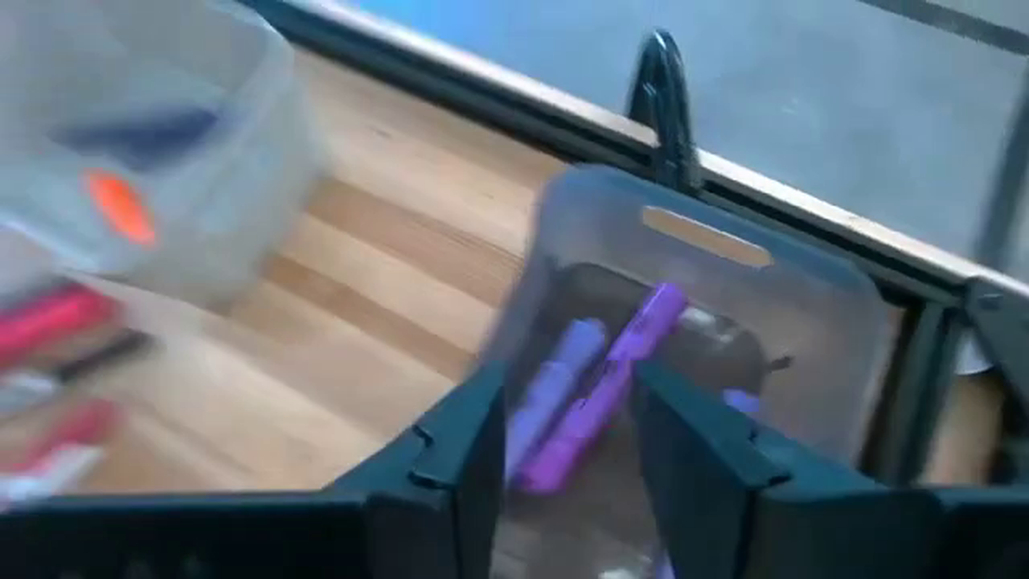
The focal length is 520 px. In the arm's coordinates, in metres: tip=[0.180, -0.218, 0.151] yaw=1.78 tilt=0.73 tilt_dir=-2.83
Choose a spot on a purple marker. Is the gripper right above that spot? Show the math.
Purple marker: pixel (544, 473)
Spot straight below the gripper: (576, 440)
Offset right in the image ≈ -0.015 m
Offset up in the image ≈ -0.014 m
Image right, in the arm's axes = (cos(yaw), sin(yaw)) = (cos(1.78), sin(1.78)) = (-0.208, 0.978)
Image up, in the arm's axes = (-sin(yaw), cos(yaw)) = (-0.978, -0.208)
Move = offset right · image right + offset up · image up = -0.015 · (-0.208, 0.978) + (-0.014) · (-0.978, -0.208) = (0.017, -0.012) m
Goal = tip + move = (0.180, -0.218) + (0.017, -0.012) = (0.197, -0.230) m
Distance to move = √(0.017² + (-0.012)²) = 0.021 m
Lined up (within 0.02 m)? 0.021 ≥ 0.02, so no
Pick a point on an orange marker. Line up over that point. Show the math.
Orange marker: pixel (116, 198)
Spot straight below the gripper: (576, 440)
Offset right in the image ≈ -0.259 m
Offset up in the image ≈ 0.136 m
Image right, in the arm's axes = (cos(yaw), sin(yaw)) = (cos(1.78), sin(1.78)) = (-0.208, 0.978)
Image up, in the arm's axes = (-sin(yaw), cos(yaw)) = (-0.978, -0.208)
Move = offset right · image right + offset up · image up = -0.259 · (-0.208, 0.978) + 0.136 · (-0.978, -0.208) = (-0.079, -0.282) m
Goal = tip + move = (0.180, -0.218) + (-0.079, -0.282) = (0.101, -0.500) m
Distance to move = √((-0.079)² + (-0.282)²) = 0.293 m
Lined up to begin with (within 0.02 m)? 0.293 ≥ 0.02, so no
